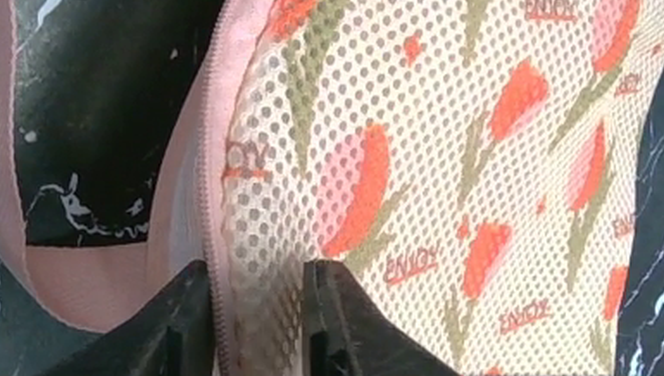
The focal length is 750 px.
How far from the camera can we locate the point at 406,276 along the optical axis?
185 millimetres

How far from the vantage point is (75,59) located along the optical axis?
16.5 cm

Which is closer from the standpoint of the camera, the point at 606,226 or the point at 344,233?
the point at 344,233

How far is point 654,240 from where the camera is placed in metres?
0.35

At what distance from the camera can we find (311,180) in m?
0.15

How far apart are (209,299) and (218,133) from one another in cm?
3.1

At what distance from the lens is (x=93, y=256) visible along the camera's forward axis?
17.2cm

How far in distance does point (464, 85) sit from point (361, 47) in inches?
1.39

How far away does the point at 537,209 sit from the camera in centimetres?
22.1

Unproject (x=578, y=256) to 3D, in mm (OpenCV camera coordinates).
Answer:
(78, 22, 241)

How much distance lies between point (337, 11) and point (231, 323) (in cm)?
6.5

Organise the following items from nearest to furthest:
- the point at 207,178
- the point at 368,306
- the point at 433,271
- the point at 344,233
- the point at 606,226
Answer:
1. the point at 368,306
2. the point at 207,178
3. the point at 344,233
4. the point at 433,271
5. the point at 606,226

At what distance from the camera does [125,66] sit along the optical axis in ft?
0.57

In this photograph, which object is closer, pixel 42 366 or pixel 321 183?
pixel 321 183

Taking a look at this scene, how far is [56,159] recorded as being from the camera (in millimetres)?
167

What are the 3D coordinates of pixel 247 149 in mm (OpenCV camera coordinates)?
(-16, -7, 141)

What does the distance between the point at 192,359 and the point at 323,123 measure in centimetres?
5.8

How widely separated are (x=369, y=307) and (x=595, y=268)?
0.504ft

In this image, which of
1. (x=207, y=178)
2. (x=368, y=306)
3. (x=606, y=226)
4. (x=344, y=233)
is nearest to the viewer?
(x=368, y=306)

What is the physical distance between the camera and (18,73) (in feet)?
0.52

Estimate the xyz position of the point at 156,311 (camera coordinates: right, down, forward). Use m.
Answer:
(-0.026, 0.018, 0.111)

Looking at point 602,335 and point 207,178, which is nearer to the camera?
point 207,178
